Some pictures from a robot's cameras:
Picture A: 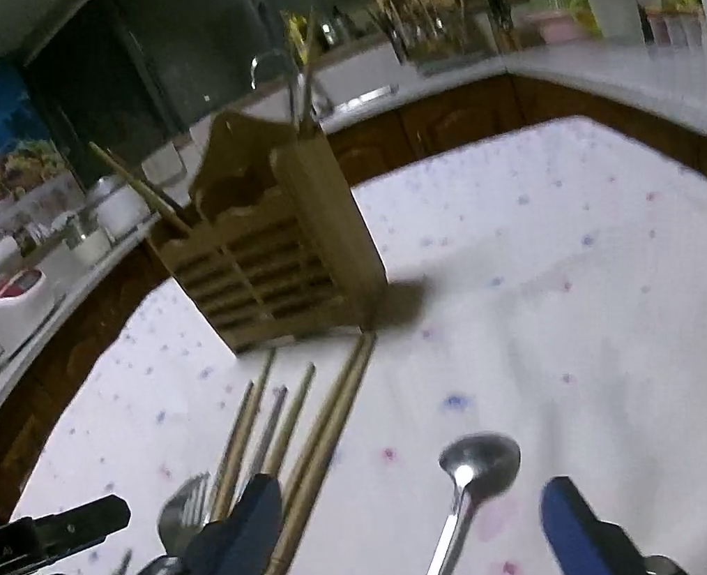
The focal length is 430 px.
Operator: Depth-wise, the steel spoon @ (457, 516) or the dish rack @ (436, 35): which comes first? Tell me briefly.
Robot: Looks like the steel spoon.
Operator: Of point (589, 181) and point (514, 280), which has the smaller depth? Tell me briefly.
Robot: Point (514, 280) is closer to the camera.
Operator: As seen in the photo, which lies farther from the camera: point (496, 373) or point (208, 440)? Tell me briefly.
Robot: That's point (208, 440).
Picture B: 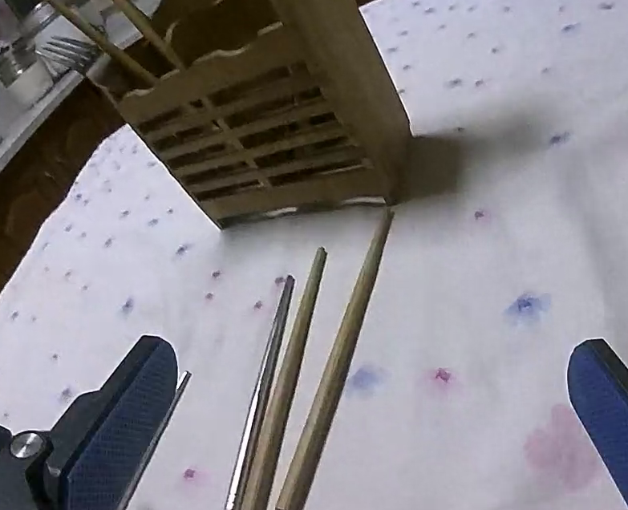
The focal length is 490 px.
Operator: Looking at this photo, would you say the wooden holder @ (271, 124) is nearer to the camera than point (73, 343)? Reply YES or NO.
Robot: YES
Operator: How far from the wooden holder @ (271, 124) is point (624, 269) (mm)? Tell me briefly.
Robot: I'd say 183 millimetres.
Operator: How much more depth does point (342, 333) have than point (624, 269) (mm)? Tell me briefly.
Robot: 57 millimetres more distance.
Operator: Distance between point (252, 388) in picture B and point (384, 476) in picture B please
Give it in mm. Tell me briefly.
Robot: 84 millimetres
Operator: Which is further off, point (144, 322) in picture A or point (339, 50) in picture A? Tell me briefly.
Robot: Point (339, 50) in picture A is further.
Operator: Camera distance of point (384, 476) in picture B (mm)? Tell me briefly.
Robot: Approximately 167 millimetres.
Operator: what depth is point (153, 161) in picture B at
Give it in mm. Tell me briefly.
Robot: About 514 millimetres.
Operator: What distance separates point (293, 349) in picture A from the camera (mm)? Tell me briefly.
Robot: Around 324 millimetres.
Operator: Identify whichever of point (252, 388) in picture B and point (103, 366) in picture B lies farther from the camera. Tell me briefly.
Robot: The more distant is point (103, 366) in picture B.
